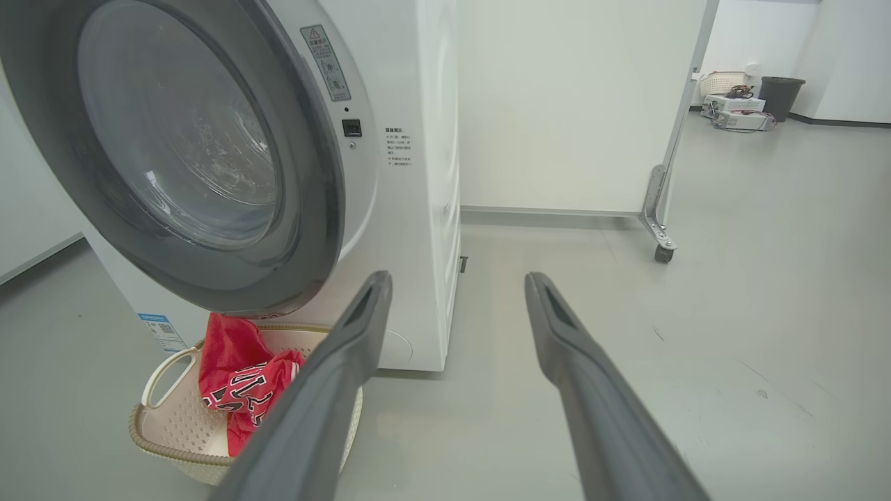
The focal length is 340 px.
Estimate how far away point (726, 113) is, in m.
2.209
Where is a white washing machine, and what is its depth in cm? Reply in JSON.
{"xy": [418, 174], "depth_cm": 42.0}
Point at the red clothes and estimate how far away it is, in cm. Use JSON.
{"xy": [237, 383], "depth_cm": 49.2}
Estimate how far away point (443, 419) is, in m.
0.580
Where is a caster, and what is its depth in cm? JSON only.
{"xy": [663, 252], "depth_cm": 93.3}
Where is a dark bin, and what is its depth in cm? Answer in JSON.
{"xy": [779, 97], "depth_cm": 221.2}
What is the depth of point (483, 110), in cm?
93.7
